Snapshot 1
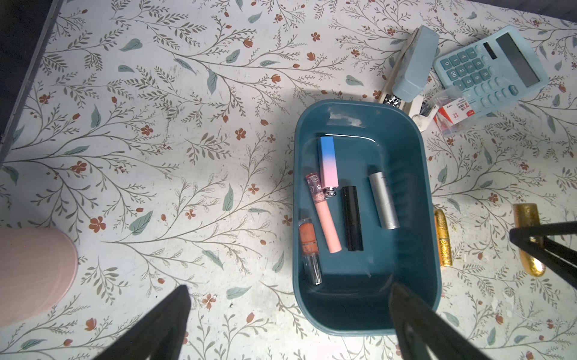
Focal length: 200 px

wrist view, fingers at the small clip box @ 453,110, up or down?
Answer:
up
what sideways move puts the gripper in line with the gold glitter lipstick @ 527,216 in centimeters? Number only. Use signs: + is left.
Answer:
-25.0
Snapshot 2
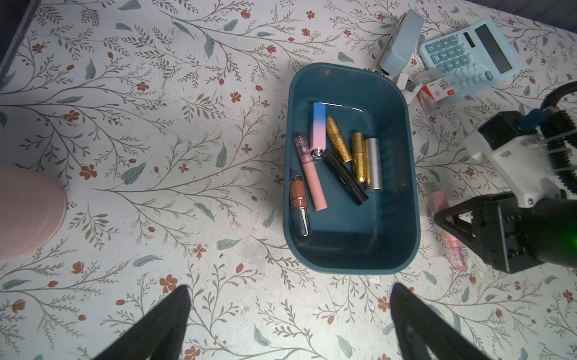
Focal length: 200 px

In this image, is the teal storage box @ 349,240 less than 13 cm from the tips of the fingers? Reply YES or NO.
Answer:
NO
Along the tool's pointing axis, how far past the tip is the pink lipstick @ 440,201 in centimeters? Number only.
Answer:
19.8
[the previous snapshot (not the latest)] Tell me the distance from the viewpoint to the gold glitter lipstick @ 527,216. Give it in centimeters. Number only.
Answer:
21.1
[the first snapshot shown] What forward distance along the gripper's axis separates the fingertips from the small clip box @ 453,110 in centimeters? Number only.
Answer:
27.0
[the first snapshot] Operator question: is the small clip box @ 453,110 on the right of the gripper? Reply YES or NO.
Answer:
YES
